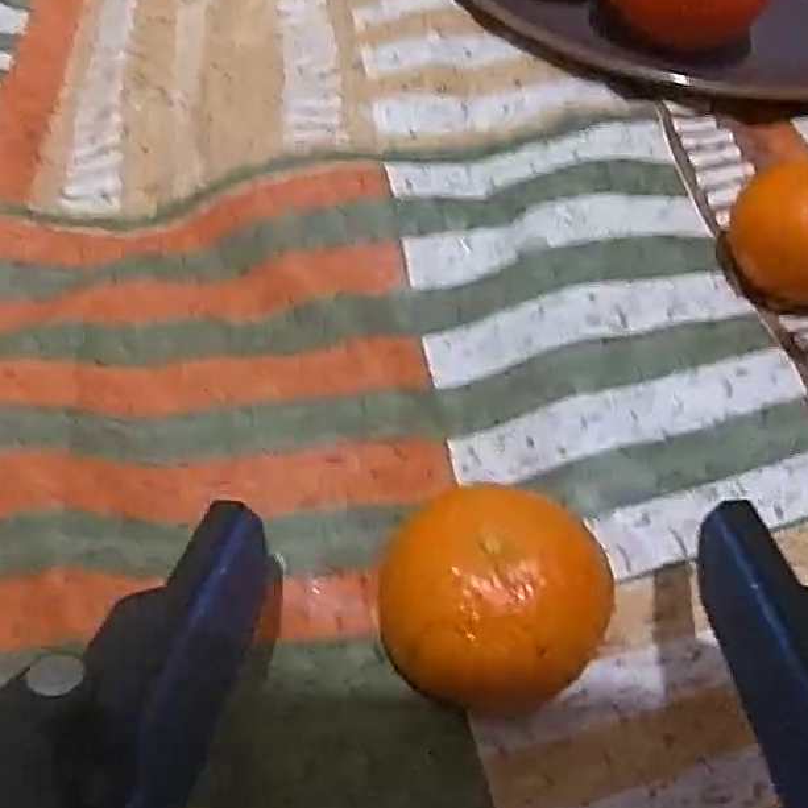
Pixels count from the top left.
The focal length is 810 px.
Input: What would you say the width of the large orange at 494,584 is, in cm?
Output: 3.5 cm.
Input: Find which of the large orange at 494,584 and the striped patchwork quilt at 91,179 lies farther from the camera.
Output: The striped patchwork quilt.
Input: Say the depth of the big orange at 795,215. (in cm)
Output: 16.3 cm.
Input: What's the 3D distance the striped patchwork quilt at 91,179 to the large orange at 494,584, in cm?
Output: 15.4 cm.
